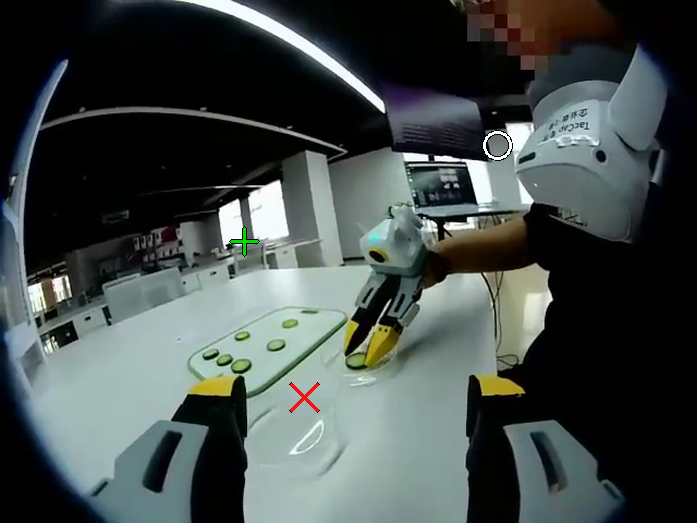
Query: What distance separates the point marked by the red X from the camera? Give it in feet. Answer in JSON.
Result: {"result_ft": 0.8}
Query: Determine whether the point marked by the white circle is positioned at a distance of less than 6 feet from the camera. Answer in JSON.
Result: {"result": false}
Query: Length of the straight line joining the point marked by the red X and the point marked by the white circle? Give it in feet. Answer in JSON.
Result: {"result_ft": 16.6}
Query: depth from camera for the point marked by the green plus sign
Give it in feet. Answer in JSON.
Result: {"result_ft": 19.0}
